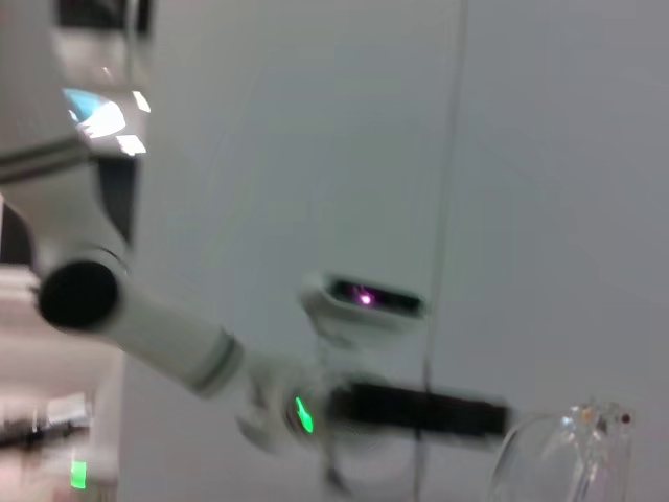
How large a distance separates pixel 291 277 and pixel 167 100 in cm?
24.7

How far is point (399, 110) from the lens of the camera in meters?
0.718

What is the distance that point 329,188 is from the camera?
0.719 meters

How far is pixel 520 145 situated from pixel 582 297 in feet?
0.617

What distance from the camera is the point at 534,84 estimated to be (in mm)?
717

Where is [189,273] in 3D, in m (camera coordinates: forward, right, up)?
(0.725, -0.174, -0.024)

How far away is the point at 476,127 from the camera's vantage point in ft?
2.350

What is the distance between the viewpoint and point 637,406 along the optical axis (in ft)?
2.475

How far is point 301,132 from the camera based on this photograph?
28.37 inches

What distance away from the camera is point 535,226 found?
0.721 meters

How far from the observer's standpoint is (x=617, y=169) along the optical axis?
721mm

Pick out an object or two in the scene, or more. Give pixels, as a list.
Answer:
- clear glasses (571, 443)

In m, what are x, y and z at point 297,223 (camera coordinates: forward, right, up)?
(0.720, -0.050, 0.034)

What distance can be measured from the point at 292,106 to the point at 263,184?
0.313ft

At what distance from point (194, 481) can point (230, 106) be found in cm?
44.3
